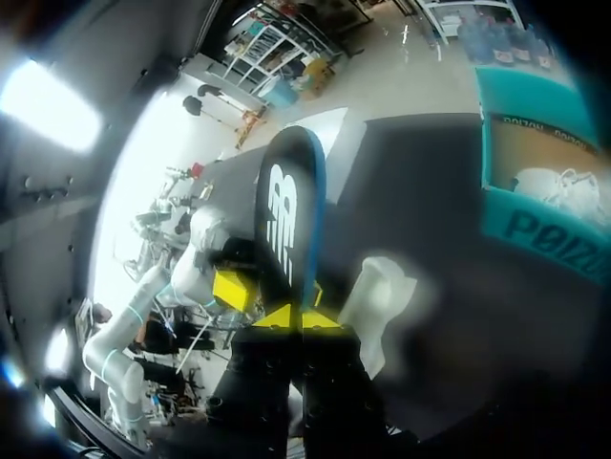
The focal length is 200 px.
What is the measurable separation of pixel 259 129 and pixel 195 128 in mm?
1495

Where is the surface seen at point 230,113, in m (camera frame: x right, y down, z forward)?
(-1.652, -2.853, 4.059)

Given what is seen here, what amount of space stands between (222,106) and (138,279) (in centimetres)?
423.6

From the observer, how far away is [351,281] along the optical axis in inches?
17.08

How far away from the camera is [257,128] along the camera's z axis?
14.240ft

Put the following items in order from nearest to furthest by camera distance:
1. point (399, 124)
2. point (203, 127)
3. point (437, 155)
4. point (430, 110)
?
point (437, 155) → point (399, 124) → point (430, 110) → point (203, 127)

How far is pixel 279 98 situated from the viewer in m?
3.185

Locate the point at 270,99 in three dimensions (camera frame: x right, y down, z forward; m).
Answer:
(-0.558, -2.579, 3.316)

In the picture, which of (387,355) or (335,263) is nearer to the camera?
(387,355)

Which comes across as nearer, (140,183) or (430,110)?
(430,110)

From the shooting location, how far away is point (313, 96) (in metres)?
2.626

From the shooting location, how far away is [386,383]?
0.280 m

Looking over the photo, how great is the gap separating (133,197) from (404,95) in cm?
472.7

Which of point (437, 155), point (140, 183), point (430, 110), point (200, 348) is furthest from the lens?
point (140, 183)

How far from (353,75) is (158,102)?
4019mm

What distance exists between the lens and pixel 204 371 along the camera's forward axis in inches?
97.90

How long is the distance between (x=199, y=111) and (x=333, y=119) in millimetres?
4437

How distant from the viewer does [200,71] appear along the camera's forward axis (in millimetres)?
3264

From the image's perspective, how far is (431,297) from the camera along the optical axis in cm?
29.1

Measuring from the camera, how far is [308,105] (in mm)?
2773

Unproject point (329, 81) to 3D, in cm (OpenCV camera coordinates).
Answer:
(49.9, -243.5, 258.9)

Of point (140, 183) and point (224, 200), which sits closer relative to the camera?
point (224, 200)

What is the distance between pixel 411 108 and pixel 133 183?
15.413ft
